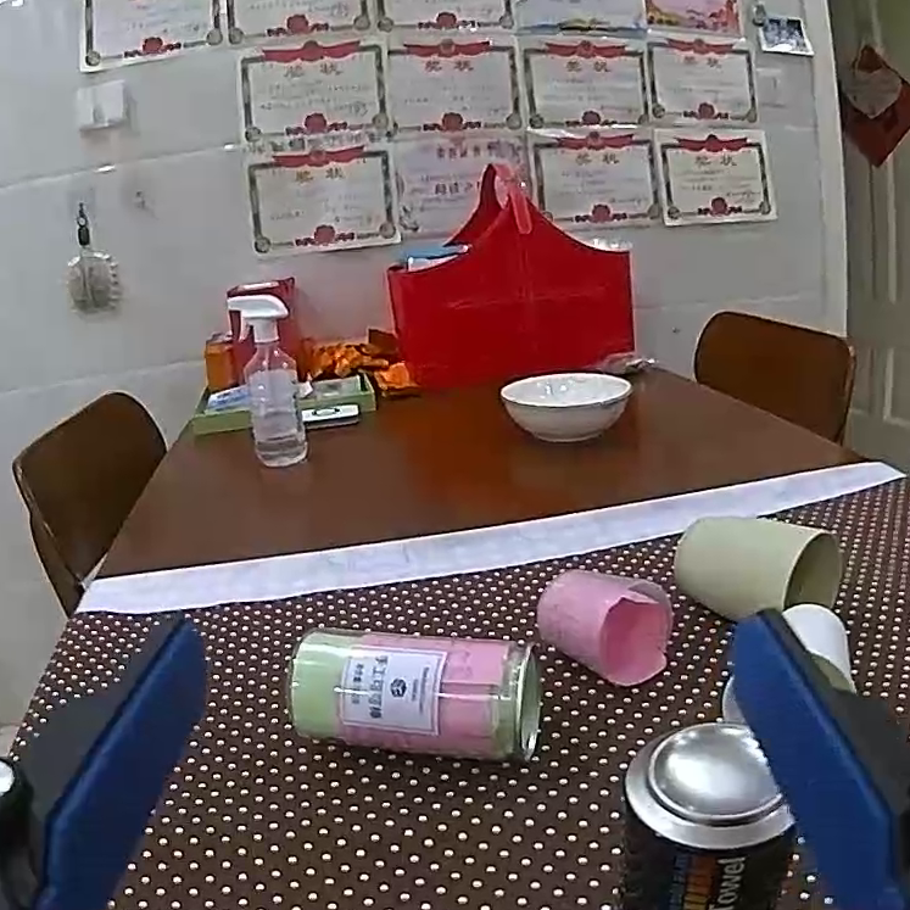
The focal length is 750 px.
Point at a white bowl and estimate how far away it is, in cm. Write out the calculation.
Position in the image: (564, 418)
Edges: (504, 407), (625, 407)
Apparent size = 625 − 504 = 121 px
Real size ≈ 14.9 cm
Depth = focal length × real size ÷ apparent size = 750 × 14.9 ÷ 121 = 92.4 cm
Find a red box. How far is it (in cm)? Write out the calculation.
Position in the image: (530, 297)
Edges: (388, 291), (626, 252)
Apparent size = √((626 − 388)² + (291 − 252)²) = 241 px
Real size ≈ 41.8 cm
Depth = focal length × real size ÷ apparent size = 750 × 41.8 ÷ 241 = 130.1 cm
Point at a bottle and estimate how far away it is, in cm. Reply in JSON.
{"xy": [273, 374], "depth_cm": 92.2}
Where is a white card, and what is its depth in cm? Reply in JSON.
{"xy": [307, 88], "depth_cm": 127.9}
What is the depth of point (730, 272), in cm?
154.9
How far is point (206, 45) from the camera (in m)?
1.22
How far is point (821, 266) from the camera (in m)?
1.60
